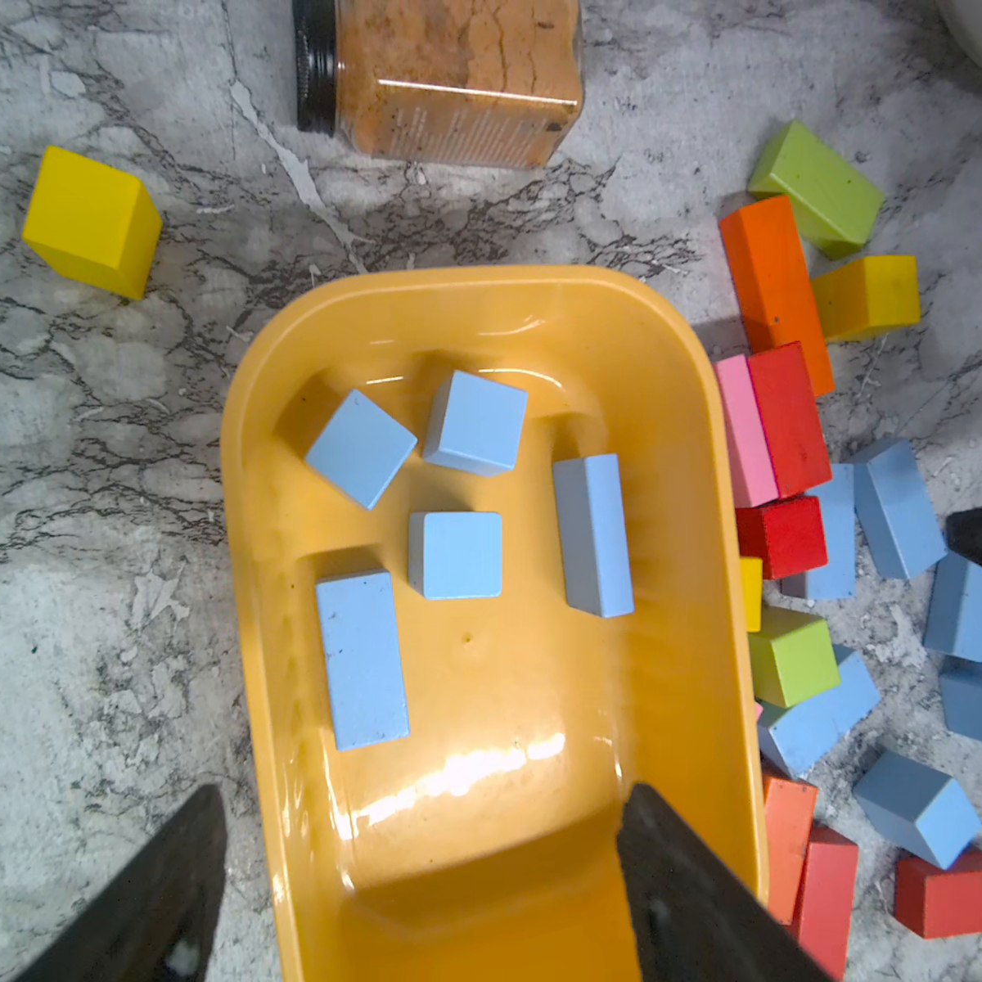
Say the yellow tray seen at (240, 510) is blown leftward. Does it drift toward the middle or the edge of the image? -> The edge
As seen from the camera, a string stretched from the yellow cube seen at (93, 223) to the gripper would run in which direction, left or right? -> Right
